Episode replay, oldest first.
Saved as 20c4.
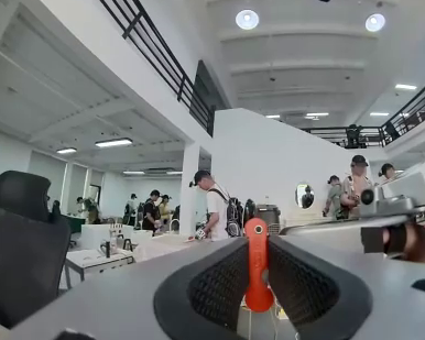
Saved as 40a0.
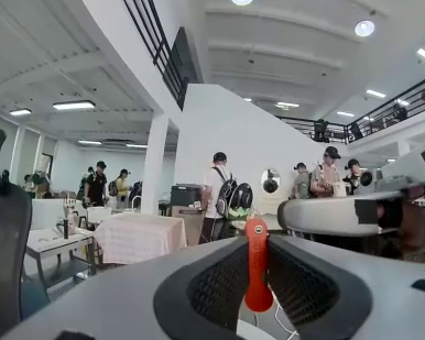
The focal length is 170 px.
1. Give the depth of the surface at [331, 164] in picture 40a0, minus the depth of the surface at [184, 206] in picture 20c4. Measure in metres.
-1.02 metres
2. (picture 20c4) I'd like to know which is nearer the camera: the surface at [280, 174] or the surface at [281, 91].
the surface at [280, 174]
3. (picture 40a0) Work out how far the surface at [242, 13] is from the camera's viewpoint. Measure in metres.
3.52 metres
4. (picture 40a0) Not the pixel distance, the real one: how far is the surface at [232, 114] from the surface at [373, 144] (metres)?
4.43 metres
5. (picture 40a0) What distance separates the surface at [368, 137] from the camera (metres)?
3.60 metres
